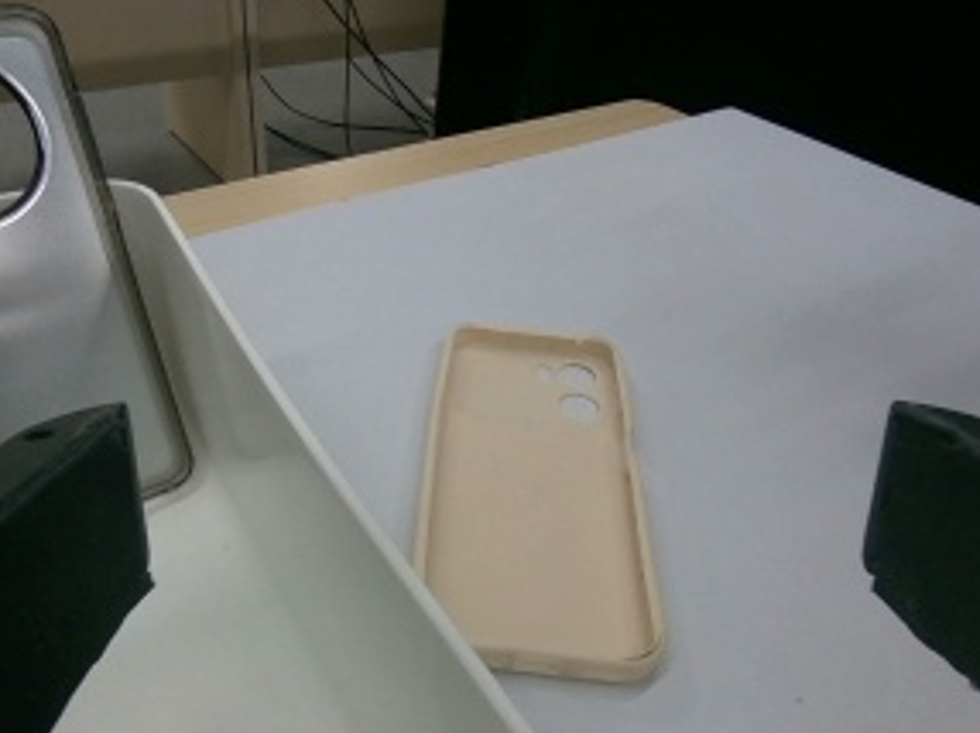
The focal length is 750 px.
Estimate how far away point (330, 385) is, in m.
0.326
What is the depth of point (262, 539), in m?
0.239
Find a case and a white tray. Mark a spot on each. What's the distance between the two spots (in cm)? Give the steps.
Case: pixel (532, 546), depth ≈ 26.6 cm
White tray: pixel (292, 673), depth ≈ 22.0 cm
Difference across the image ≈ 8.1 cm
Depth difference = 26.6 − 22.0 = 4.6 cm
Total distance = √(difference across the image² + depth difference²) = √(8.1² + 4.6²) = 9.3 cm
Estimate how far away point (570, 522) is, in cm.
27.7
